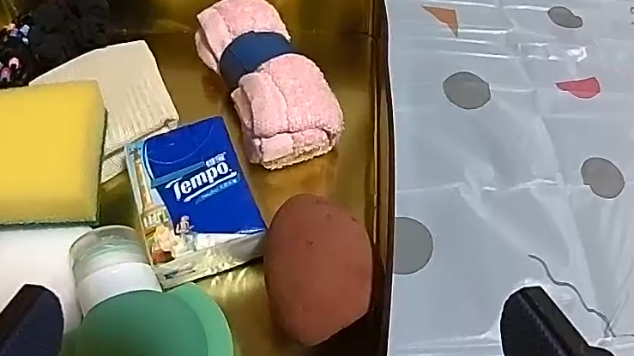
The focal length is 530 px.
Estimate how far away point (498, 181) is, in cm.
27.0
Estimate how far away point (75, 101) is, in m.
0.248
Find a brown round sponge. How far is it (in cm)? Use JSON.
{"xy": [320, 267], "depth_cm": 19.1}
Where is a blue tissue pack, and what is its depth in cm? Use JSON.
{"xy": [196, 208], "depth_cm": 23.1}
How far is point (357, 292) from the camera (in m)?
0.185
